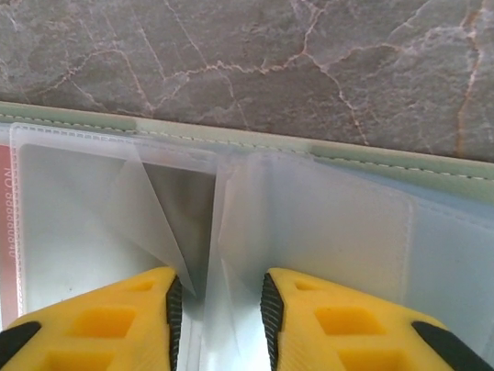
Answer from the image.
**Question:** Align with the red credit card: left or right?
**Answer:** left

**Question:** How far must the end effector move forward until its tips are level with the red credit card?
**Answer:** 2.3 cm

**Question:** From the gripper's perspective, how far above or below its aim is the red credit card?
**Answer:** up: 1.7 cm

